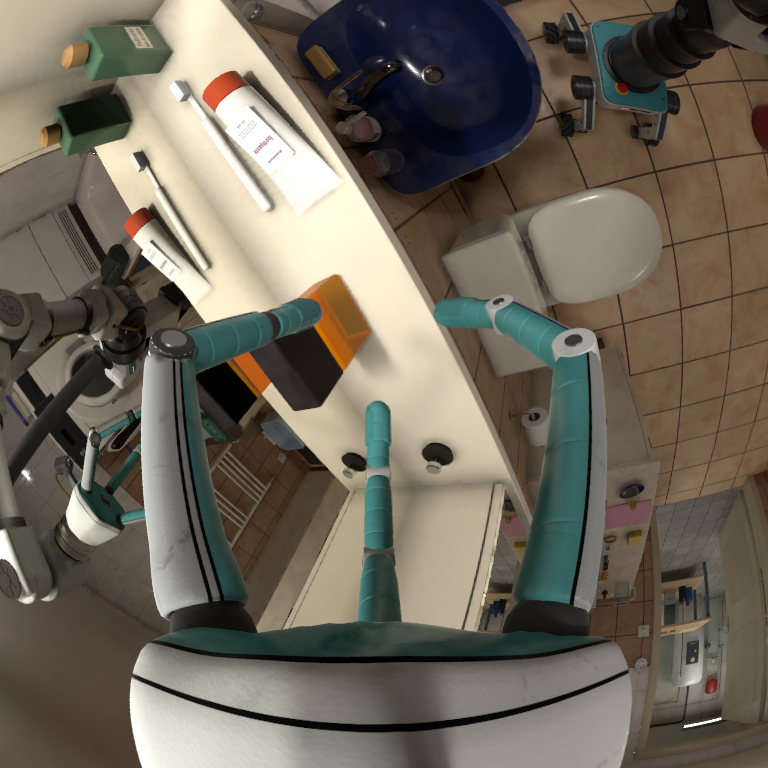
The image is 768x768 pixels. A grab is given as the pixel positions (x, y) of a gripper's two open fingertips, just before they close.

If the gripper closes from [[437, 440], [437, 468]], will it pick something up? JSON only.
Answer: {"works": true}

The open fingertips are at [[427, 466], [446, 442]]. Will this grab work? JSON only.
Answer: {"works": false, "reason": "blocked"}

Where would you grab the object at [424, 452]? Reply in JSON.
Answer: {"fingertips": [[413, 447], [462, 461]]}

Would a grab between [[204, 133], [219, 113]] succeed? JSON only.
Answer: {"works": true}

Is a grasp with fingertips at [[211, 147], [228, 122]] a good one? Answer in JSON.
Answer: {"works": true}

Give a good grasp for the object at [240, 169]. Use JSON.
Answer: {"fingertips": [[213, 150], [232, 127]]}

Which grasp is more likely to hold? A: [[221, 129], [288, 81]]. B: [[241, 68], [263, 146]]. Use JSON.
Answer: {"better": "A", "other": "slips"}

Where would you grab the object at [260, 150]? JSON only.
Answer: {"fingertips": [[249, 157], [286, 95]]}

